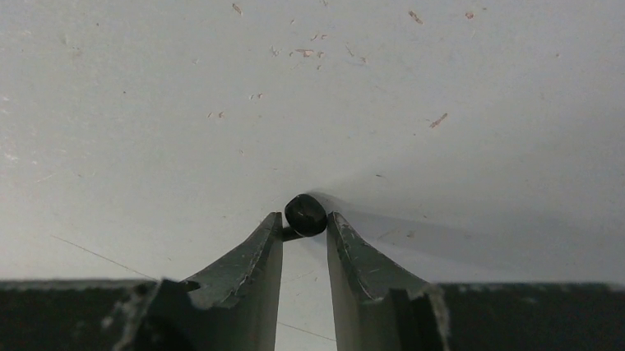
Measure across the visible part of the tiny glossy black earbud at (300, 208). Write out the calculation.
Actual span ≈ 1.8 cm
Endpoints: (298, 194), (306, 236)
Span in the image = √((306 − 298)² + (236 − 194)²) = 43 px
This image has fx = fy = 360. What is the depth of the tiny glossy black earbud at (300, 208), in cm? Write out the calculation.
Distance from the camera = focal length × actual span ÷ span in the image = 360 × 1.8 ÷ 43 = 15.1 cm
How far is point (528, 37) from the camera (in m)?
0.117
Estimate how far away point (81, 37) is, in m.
0.138
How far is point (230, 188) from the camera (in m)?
0.154
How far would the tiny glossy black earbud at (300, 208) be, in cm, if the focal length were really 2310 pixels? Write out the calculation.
Distance from the camera = focal length × actual span ÷ span in the image = 2310 × 1.8 ÷ 43 = 96.7 cm
